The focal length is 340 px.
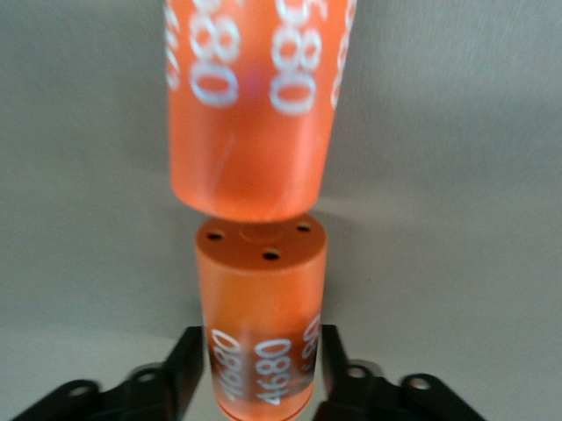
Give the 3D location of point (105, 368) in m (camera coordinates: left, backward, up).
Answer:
(0.095, -0.179, -0.082)

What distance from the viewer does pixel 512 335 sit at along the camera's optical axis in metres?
0.17

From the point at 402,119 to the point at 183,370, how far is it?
4.85 inches

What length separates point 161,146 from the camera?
4.84 inches

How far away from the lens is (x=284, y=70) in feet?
0.23

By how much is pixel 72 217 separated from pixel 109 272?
0.094 feet

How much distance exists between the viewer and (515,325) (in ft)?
0.56

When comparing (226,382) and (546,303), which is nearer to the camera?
(226,382)

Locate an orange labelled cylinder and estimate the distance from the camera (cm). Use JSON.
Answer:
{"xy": [261, 289], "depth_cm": 10.4}

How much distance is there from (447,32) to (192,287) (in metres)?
0.14

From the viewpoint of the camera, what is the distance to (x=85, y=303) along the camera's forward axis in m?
0.16

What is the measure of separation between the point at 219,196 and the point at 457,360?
17.0 cm

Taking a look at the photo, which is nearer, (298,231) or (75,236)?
(298,231)

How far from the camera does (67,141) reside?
12.1cm

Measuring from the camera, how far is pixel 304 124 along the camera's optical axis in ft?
0.26

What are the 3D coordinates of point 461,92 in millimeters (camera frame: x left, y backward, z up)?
(-61, -116, 42)

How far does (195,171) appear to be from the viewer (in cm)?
8.4

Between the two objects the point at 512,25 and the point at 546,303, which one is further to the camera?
the point at 546,303
